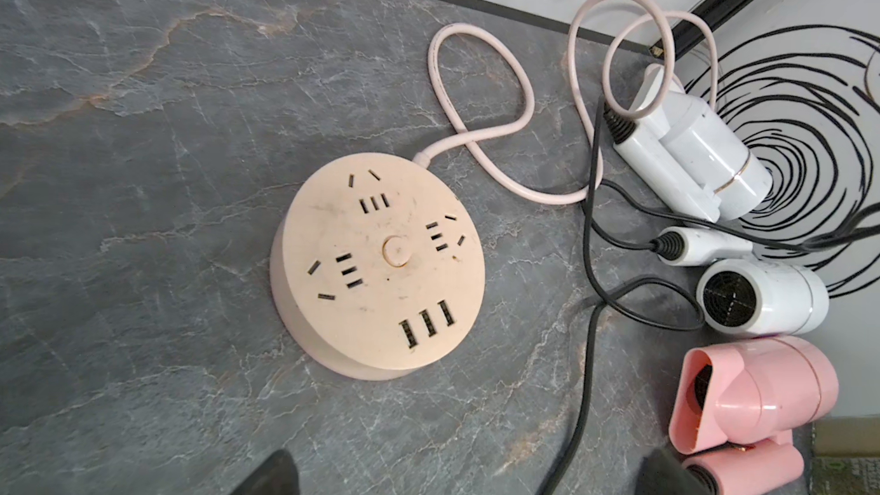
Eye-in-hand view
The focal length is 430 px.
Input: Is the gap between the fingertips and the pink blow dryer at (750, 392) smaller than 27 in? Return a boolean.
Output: True
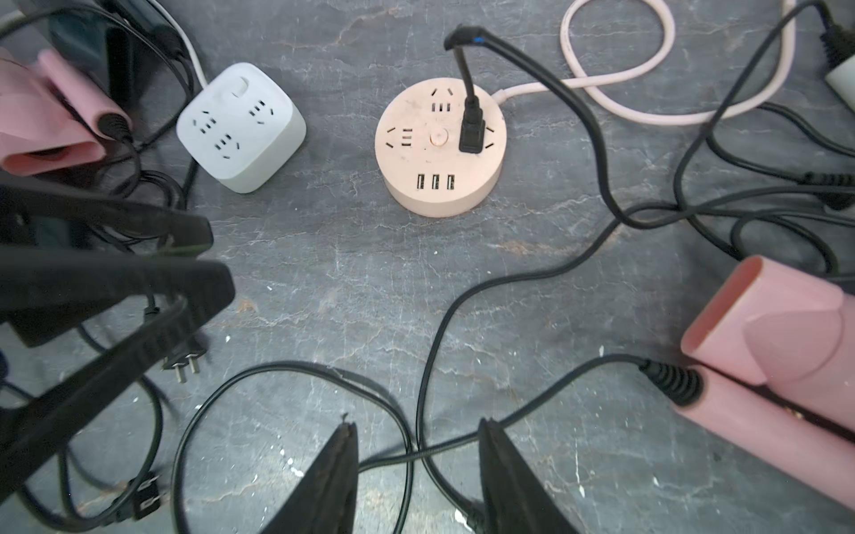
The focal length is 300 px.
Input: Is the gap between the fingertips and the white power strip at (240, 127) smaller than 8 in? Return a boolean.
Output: False
